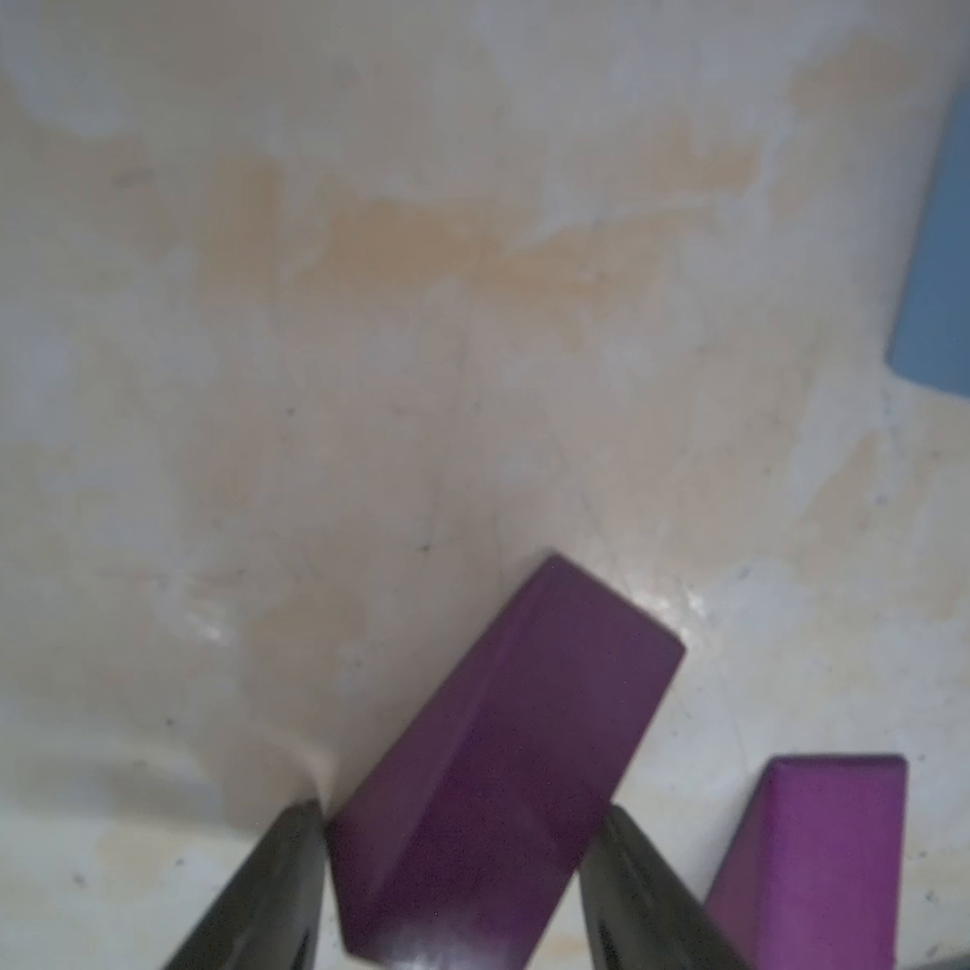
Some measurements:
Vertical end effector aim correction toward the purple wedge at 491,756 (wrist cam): up
